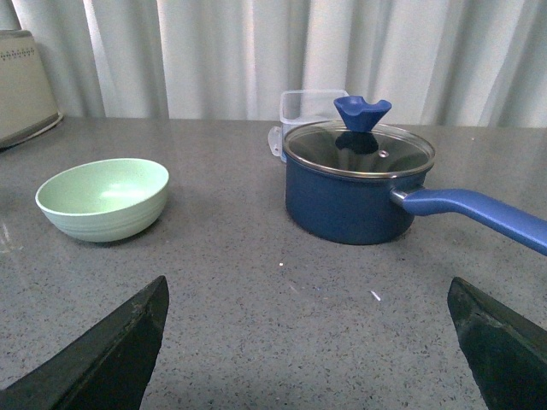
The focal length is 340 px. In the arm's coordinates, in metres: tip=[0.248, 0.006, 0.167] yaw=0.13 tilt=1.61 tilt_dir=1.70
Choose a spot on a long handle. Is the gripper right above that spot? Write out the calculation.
Long handle: pixel (519, 225)
Where the gripper would land: below the image
Error right in the image ≈ 0.165 m
Error up in the image ≈ 0.128 m
Image right, in the arm's axes = (cos(yaw), sin(yaw)) = (cos(0.13), sin(0.13)) = (0.992, 0.130)
Image up, in the arm's axes = (-sin(yaw), cos(yaw)) = (-0.130, 0.992)
Move = error right × image right + error up × image up = 0.165 × (0.992, 0.130) + 0.128 × (-0.130, 0.992) = (0.147, 0.148) m
Goal = tip + move = (0.248, 0.006) + (0.147, 0.148) = (0.395, 0.154) m
Length of the move = √(0.147² + 0.148²) = 0.209 m
Lined up (within 0.02 m)? 0.209 ≥ 0.02, so no
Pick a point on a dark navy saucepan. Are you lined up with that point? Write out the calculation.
Dark navy saucepan: pixel (355, 192)
Where the gripper would land: below the image
Error right in the image ≈ 0.071 m
Error up in the image ≈ 0.227 m
Image right, in the arm's axes = (cos(yaw), sin(yaw)) = (cos(0.13), sin(0.13)) = (0.992, 0.130)
Image up, in the arm's axes = (-sin(yaw), cos(yaw)) = (-0.130, 0.992)
Move = error right × image right + error up × image up = 0.071 × (0.992, 0.130) + 0.227 × (-0.130, 0.992) = (0.041, 0.234) m
Goal = tip + move = (0.248, 0.006) + (0.041, 0.234) = (0.289, 0.240) m
Length of the move = √(0.041² + 0.234²) = 0.238 m
Lined up (within 0.02 m)? 0.238 ≥ 0.02, so no
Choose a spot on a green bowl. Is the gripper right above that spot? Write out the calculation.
Green bowl: pixel (101, 201)
Where the gripper would land: below the image
Error right in the image ≈ -0.226 m
Error up in the image ≈ 0.300 m
Image right, in the arm's axes = (cos(yaw), sin(yaw)) = (cos(0.13), sin(0.13)) = (0.992, 0.130)
Image up, in the arm's axes = (-sin(yaw), cos(yaw)) = (-0.130, 0.992)
Move = error right × image right + error up × image up = -0.226 × (0.992, 0.130) + 0.300 × (-0.130, 0.992) = (-0.263, 0.268) m
Goal = tip + move = (0.248, 0.006) + (-0.263, 0.268) = (-0.015, 0.274) m
Length of the move = √((-0.263)² + 0.268²) = 0.375 m
Lined up (within 0.02 m)? 0.375 ≥ 0.02, so no
